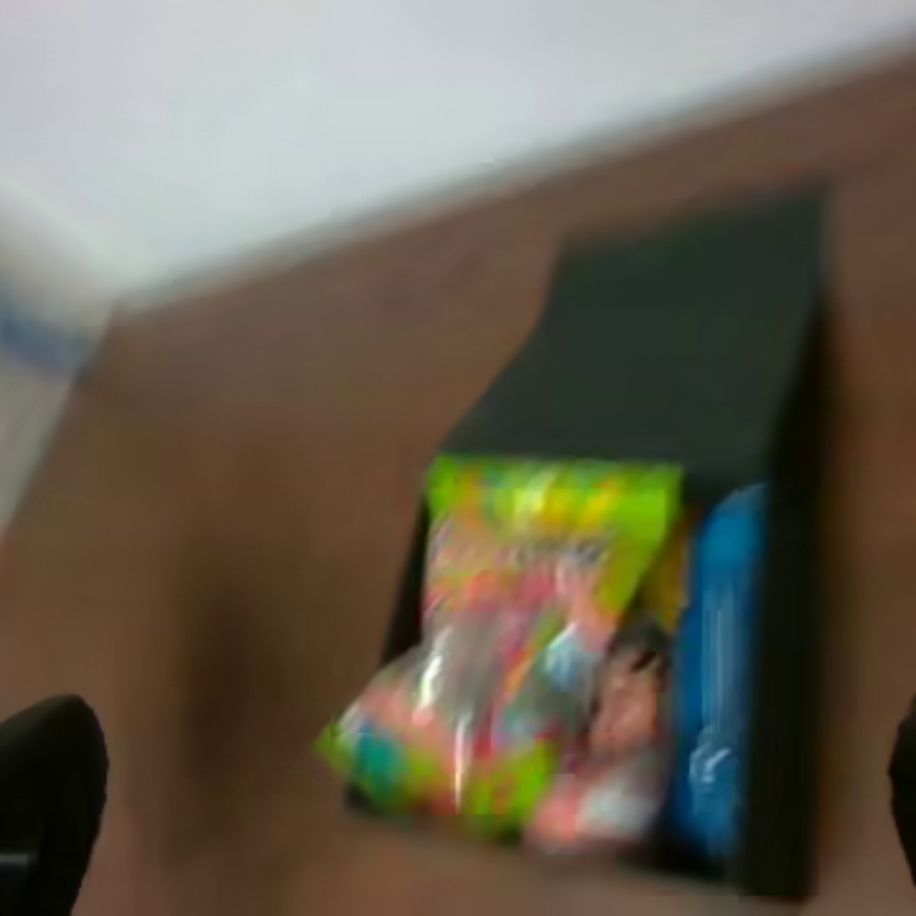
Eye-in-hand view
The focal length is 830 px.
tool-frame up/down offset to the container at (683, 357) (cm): 7.0 down
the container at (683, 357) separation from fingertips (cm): 39.0
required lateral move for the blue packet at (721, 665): right
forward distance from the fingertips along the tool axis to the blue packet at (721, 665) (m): 0.211
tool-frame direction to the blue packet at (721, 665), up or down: down
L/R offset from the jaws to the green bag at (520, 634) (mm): 14 to the right
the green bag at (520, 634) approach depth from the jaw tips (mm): 232
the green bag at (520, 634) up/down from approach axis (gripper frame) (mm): 156 down
